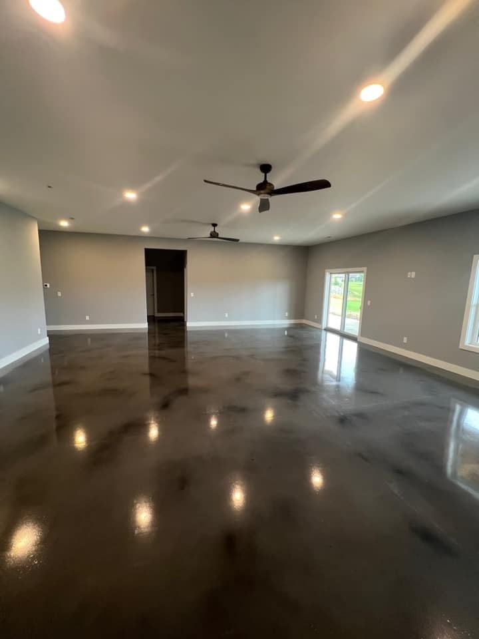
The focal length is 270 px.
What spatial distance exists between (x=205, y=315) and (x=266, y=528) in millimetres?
7466

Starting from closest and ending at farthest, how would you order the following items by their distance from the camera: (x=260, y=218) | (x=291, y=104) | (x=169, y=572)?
(x=169, y=572), (x=291, y=104), (x=260, y=218)

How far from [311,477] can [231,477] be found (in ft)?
2.21

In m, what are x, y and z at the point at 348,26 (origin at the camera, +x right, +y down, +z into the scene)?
(0.56, -1.51, 1.39)

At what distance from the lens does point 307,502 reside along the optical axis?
2035 millimetres

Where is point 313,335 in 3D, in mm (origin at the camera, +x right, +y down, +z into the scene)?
(2215, 467, 8062)

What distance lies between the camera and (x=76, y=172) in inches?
132

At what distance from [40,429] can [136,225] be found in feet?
16.6

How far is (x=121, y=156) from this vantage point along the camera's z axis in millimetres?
2875

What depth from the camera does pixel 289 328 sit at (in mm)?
9008

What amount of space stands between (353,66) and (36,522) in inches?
140

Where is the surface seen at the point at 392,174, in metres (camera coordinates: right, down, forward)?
(1.83, -1.74, 3.23)

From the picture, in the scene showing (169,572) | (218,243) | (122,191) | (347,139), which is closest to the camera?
(169,572)

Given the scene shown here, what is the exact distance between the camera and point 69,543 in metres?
1.67

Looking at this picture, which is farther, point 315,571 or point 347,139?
point 347,139

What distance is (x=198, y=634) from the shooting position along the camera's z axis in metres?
1.25

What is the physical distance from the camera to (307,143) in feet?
8.34

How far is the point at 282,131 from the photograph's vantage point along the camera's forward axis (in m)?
2.35

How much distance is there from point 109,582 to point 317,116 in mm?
3366

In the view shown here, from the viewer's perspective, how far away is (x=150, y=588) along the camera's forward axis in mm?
1432

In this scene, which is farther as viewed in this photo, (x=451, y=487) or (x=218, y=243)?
(x=218, y=243)

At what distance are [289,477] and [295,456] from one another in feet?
0.97

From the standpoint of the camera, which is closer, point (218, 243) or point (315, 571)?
point (315, 571)
